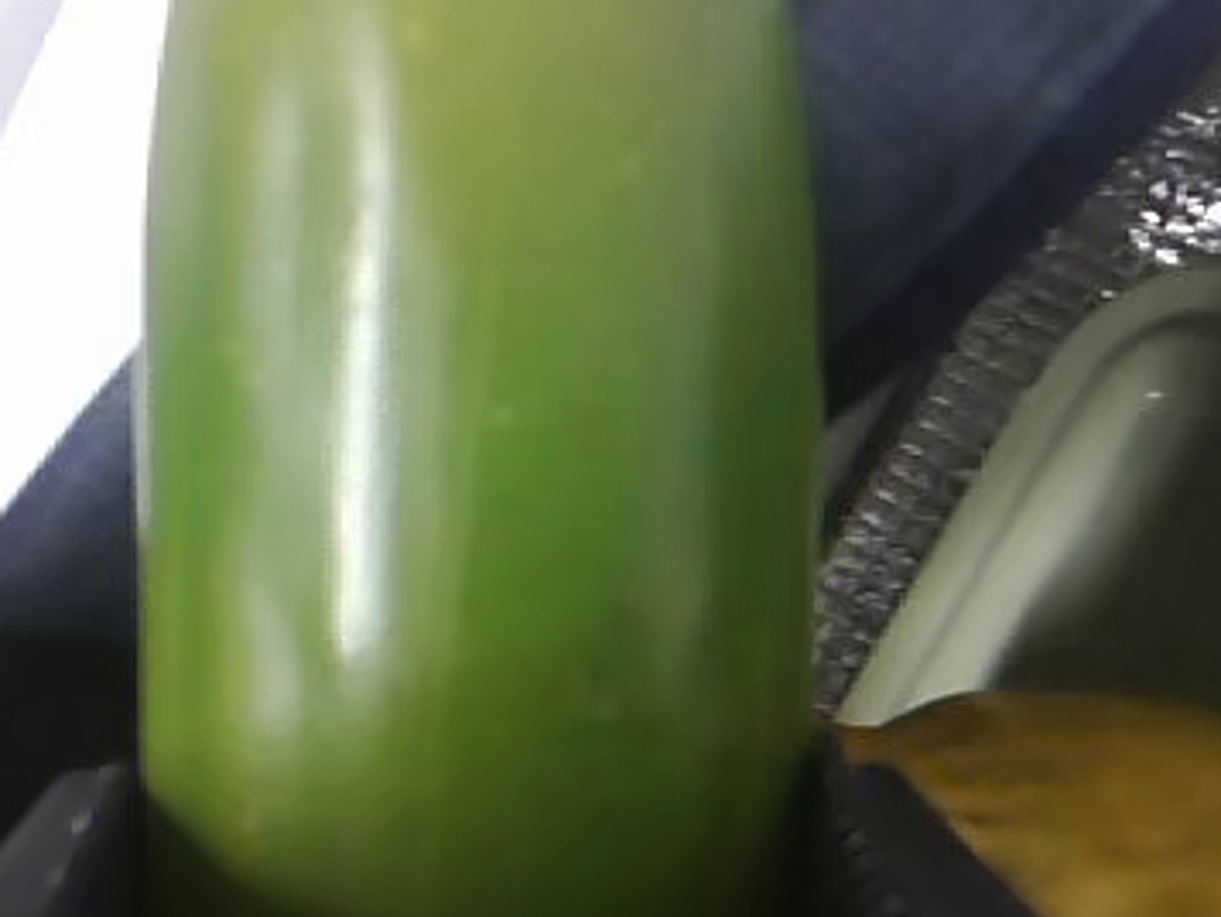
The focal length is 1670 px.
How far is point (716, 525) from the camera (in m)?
0.101
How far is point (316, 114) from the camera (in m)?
0.098
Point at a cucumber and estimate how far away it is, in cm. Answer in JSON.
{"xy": [477, 391], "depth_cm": 9.7}
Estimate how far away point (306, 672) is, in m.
0.099
